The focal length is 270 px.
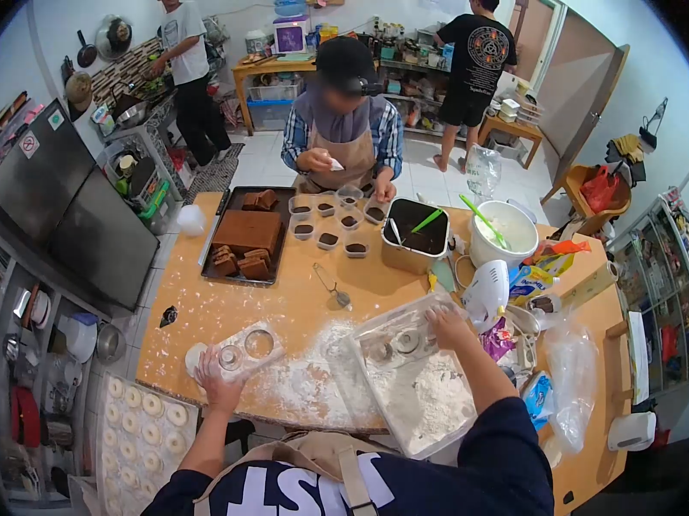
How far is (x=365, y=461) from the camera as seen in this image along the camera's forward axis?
23.9 centimetres

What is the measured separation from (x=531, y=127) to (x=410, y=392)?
2676 mm

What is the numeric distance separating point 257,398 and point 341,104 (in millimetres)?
809

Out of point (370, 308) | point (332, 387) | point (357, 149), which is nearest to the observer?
point (332, 387)

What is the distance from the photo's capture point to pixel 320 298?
0.711 metres

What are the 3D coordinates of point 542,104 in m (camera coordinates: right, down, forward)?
(1.970, -1.535, 1.726)

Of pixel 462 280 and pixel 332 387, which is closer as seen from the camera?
pixel 332 387

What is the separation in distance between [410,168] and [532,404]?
1.903 meters

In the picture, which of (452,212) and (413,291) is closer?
(413,291)

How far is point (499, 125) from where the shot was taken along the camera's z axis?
1887 mm

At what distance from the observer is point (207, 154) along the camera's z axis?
6.241 feet

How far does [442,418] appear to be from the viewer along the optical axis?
1.762 feet

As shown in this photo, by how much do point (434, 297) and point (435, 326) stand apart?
0.127 m

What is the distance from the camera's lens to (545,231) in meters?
1.787

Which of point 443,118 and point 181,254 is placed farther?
point 443,118

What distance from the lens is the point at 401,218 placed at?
800 mm

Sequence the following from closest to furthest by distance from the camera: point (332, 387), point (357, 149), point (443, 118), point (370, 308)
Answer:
1. point (332, 387)
2. point (370, 308)
3. point (357, 149)
4. point (443, 118)

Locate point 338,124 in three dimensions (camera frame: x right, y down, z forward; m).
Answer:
(-0.016, -0.434, 0.780)

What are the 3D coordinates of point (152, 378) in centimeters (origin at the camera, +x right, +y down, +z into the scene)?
(-55.5, 34.4, 55.7)

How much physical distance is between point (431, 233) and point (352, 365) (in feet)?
1.475

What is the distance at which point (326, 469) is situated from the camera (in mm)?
233

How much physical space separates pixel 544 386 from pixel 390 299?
54.5cm

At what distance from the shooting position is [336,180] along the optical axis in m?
1.014
